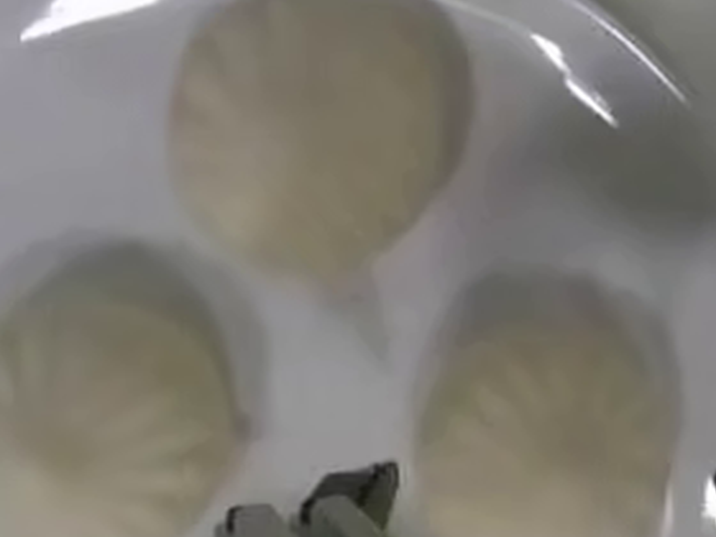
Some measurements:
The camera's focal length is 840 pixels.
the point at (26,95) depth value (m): 0.254
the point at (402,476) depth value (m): 0.258
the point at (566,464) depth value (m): 0.249
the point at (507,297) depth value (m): 0.256
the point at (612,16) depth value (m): 0.256
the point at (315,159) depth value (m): 0.257
